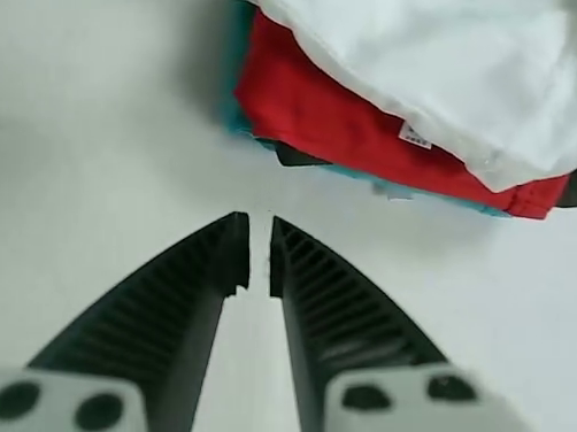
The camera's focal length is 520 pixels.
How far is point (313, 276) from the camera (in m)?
0.108
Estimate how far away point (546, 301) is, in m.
0.273
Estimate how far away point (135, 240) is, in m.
0.239
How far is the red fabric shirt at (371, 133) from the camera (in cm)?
22.6
